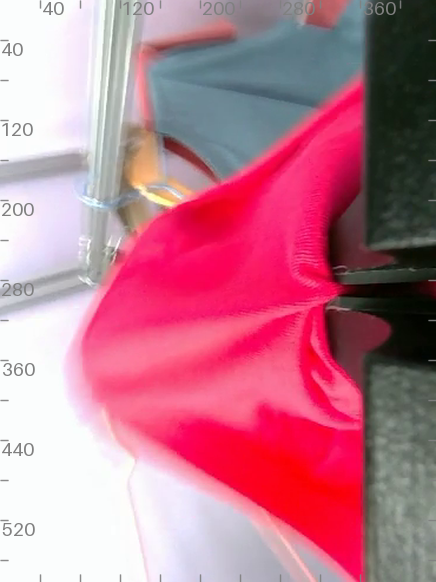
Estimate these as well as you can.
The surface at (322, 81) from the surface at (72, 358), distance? About 60.1 cm.
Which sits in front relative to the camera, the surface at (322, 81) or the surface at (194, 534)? The surface at (194, 534).
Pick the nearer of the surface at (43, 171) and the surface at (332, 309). The surface at (332, 309).
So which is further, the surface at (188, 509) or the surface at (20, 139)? The surface at (20, 139).
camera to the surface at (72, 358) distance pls About 69.6 cm.
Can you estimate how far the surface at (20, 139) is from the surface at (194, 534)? About 72.0 cm.
